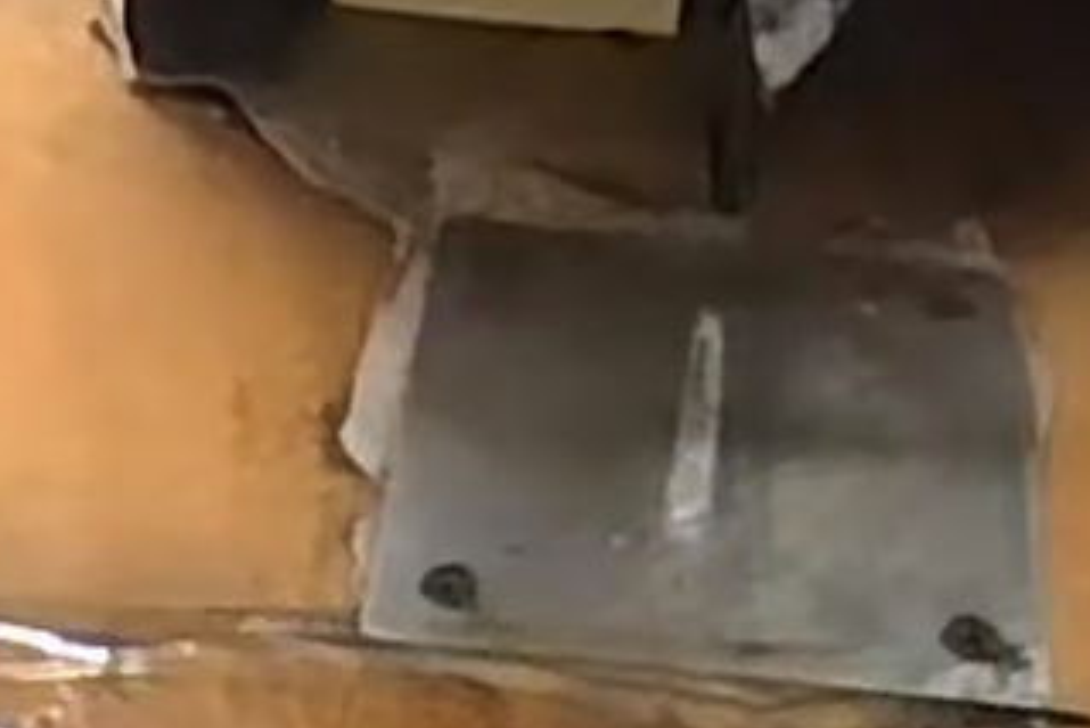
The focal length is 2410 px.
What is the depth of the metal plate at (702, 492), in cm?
48.6
